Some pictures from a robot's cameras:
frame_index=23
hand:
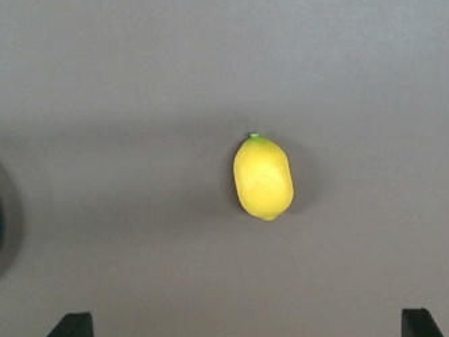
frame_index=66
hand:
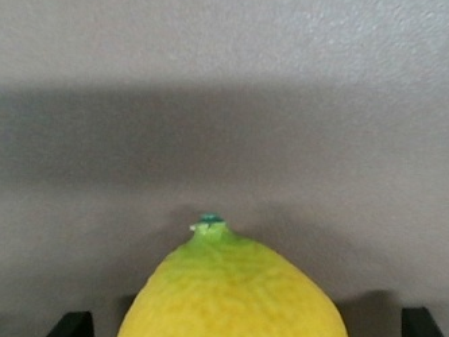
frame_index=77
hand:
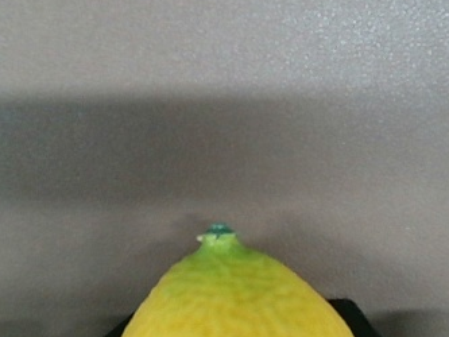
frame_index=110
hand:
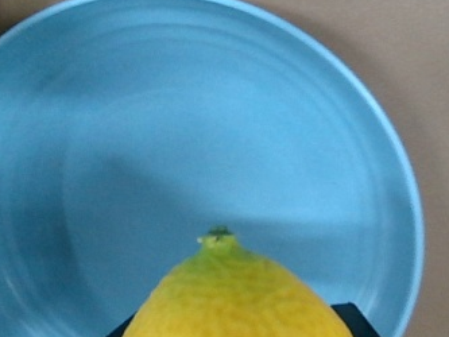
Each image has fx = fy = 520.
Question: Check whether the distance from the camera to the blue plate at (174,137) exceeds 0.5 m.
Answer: nope

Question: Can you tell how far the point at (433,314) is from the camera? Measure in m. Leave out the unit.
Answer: 0.227

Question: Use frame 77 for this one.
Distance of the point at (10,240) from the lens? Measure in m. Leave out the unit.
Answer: 0.151

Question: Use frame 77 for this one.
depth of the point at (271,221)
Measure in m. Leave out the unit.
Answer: 0.144

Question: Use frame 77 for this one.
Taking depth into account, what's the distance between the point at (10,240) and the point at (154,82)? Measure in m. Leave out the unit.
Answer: 0.059

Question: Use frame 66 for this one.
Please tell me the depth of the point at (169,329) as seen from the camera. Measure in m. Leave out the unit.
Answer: 0.118

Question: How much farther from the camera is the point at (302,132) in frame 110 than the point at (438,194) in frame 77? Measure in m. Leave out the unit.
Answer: 0.062

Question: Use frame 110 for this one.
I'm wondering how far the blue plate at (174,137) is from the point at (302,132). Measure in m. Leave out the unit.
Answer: 0.052

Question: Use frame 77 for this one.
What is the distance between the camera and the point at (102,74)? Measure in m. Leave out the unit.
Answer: 0.141

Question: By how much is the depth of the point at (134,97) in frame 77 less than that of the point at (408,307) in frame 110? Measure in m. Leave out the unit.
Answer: 0.056

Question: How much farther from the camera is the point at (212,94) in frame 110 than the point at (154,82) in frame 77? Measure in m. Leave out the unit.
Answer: 0.064

